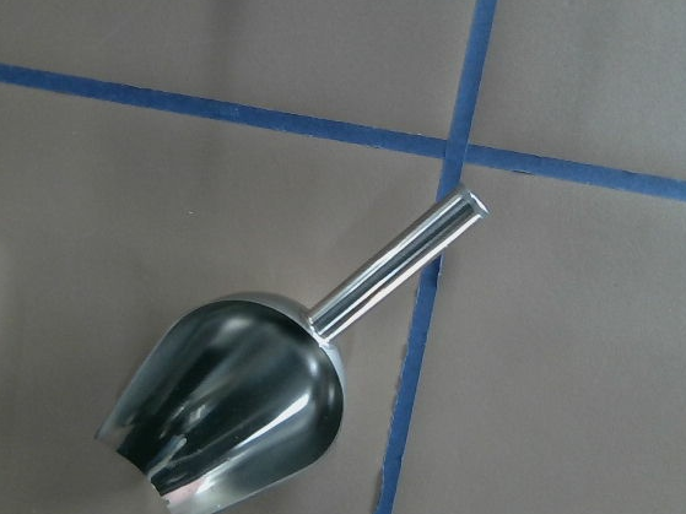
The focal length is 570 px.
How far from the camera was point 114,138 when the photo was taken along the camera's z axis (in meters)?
0.303

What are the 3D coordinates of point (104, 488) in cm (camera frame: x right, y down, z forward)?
(-13.9, 13.5, 32.8)

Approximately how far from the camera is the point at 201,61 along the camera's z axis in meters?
0.296

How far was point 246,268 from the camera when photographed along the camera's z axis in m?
0.309

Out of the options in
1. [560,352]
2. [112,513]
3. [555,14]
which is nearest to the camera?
[555,14]

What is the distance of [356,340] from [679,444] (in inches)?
7.20

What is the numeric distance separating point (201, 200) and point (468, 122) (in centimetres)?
14.6

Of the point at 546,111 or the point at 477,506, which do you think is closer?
the point at 546,111

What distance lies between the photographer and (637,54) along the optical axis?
11.28 inches

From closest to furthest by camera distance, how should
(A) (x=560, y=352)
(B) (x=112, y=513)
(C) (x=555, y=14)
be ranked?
(C) (x=555, y=14) → (A) (x=560, y=352) → (B) (x=112, y=513)

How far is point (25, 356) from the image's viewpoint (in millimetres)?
320

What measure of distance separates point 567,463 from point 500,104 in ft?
0.645

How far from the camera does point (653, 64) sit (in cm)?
28.7

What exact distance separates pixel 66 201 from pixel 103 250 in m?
0.033

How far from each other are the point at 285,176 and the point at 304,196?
0.015 meters

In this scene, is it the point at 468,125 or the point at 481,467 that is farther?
the point at 481,467

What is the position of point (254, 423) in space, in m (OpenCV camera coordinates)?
(-0.046, 0.086, 0.291)

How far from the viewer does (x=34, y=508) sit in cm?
33.1

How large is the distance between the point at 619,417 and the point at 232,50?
0.284m

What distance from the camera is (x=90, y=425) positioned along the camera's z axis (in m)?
0.323

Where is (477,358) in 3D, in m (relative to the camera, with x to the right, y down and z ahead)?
(0.073, 0.055, 0.309)

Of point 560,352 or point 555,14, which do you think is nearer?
point 555,14

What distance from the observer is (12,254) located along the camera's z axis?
31.3cm
